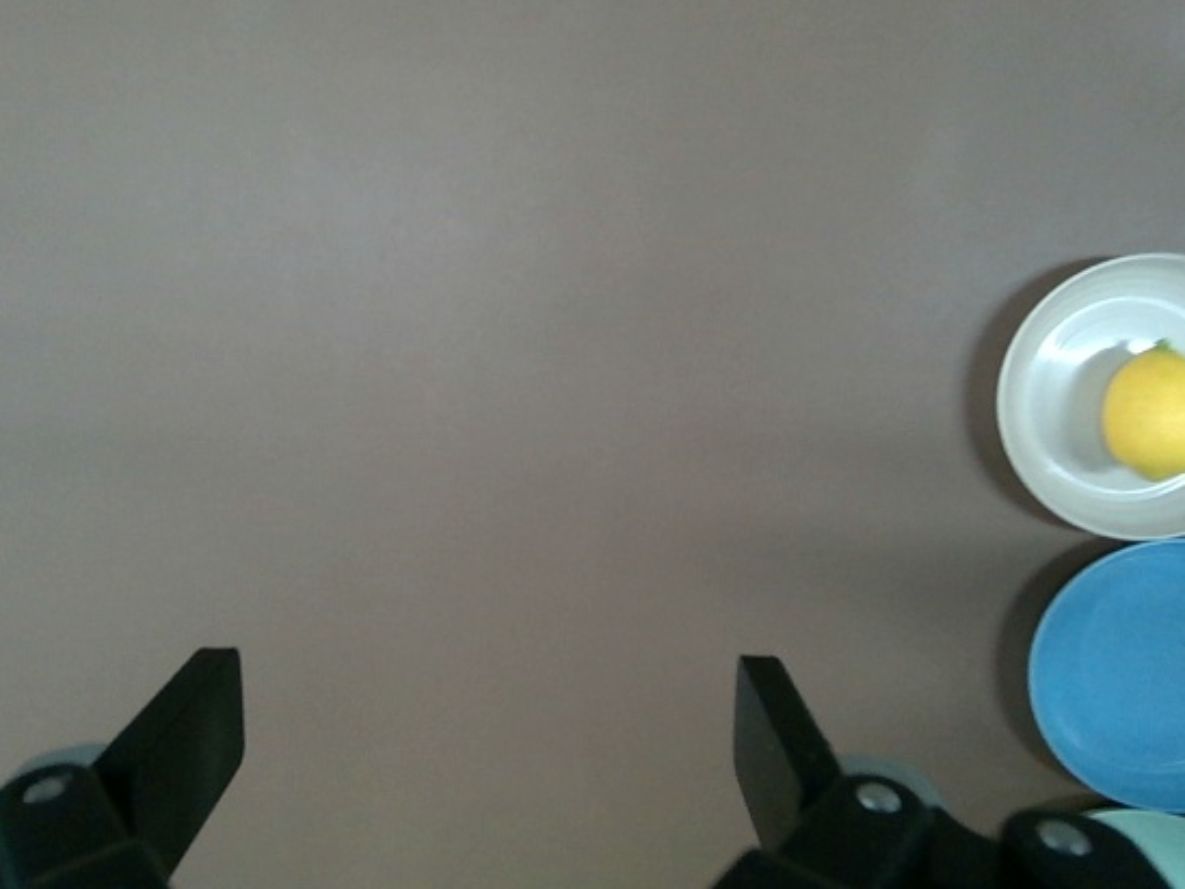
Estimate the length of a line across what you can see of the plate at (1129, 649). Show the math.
Physical span: about 19.0 cm
Opposite edges: (1128, 546), (1128, 805)
Apparent span = 805 - 546 = 259 px
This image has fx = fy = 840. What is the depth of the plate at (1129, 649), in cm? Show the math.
Depth = focal length * physical span / apparent span = 840 * 19.0 / 259 = 61.6 cm
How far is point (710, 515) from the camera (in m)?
0.629
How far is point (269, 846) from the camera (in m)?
0.677
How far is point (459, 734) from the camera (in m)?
0.657
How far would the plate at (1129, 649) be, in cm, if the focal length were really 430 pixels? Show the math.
Depth = focal length * physical span / apparent span = 430 * 19.0 / 259 = 31.5 cm
